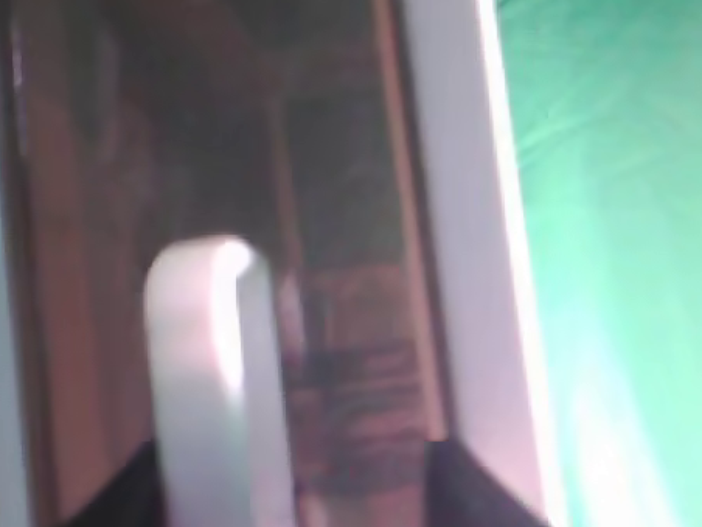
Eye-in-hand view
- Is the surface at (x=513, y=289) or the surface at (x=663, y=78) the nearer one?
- the surface at (x=513, y=289)
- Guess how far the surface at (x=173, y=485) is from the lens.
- 10.0 cm
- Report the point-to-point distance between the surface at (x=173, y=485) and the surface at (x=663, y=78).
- 33.5 cm
